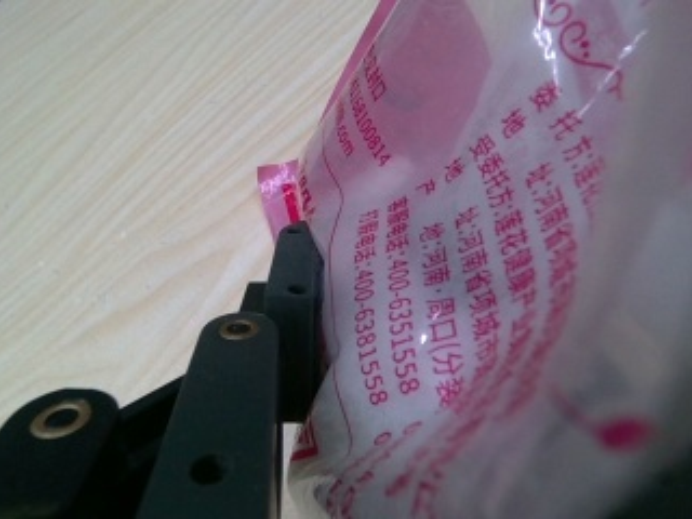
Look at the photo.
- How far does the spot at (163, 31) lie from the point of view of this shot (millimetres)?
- Roughly 262 mm.
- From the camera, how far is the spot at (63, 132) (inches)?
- Roughly 9 in.
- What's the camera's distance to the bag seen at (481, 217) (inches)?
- Maybe 3 in.
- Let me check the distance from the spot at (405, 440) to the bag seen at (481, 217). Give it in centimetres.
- Just about 4 cm.
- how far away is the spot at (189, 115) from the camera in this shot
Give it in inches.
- 9 in or so.
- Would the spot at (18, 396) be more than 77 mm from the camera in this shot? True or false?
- True
